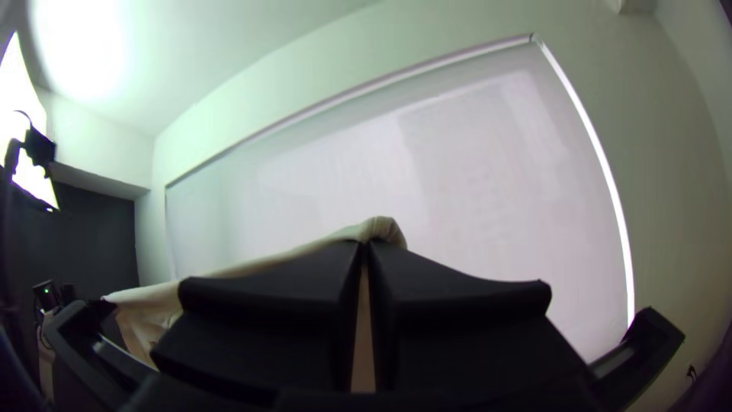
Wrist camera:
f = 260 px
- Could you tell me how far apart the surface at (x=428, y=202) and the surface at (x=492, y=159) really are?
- 22.5 cm
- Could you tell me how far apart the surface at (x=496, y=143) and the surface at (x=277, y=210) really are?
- 72.6 cm
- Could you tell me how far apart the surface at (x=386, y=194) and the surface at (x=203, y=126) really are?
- 94.7 cm
